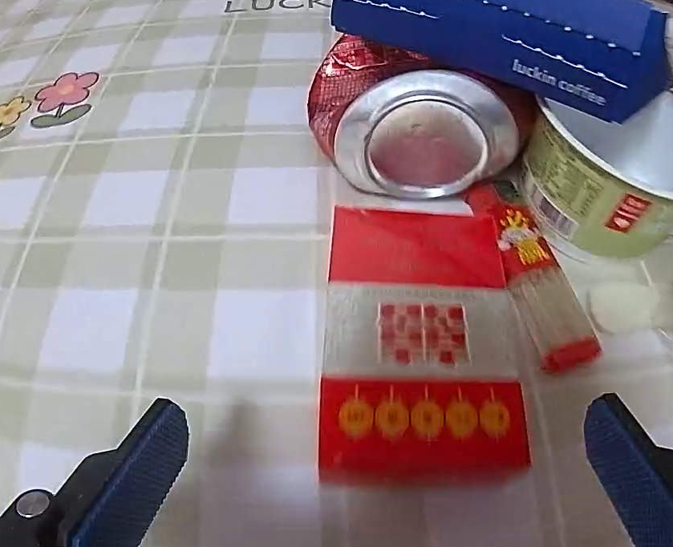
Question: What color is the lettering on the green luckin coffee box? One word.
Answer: White

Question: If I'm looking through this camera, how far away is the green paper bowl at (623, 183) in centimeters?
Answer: Roughly 14.1 cm.

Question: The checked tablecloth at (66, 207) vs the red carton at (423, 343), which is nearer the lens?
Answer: The red carton.

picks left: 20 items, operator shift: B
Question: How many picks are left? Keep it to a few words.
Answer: 20 items

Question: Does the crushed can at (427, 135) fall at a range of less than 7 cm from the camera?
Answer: No.

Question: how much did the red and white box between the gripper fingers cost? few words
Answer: Can't tell from the photo

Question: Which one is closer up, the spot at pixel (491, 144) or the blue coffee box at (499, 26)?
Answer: The blue coffee box at (499, 26).

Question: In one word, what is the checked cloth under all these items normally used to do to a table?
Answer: Cover

